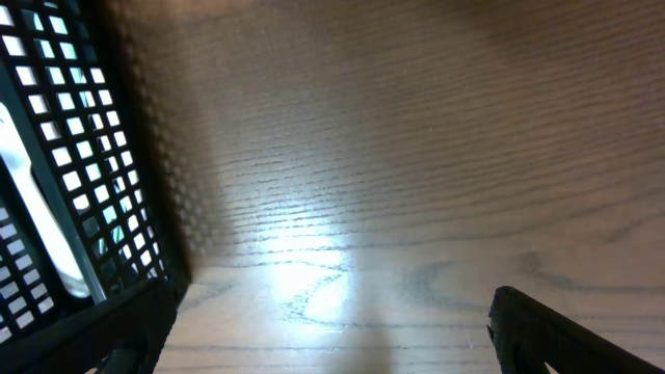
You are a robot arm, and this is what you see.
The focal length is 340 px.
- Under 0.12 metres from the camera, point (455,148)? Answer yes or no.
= No
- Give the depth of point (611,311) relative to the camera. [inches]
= 9.2
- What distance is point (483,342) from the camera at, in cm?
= 25.3
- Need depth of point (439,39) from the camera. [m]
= 0.190
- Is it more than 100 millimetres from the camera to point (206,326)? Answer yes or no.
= Yes
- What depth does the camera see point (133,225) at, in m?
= 0.208
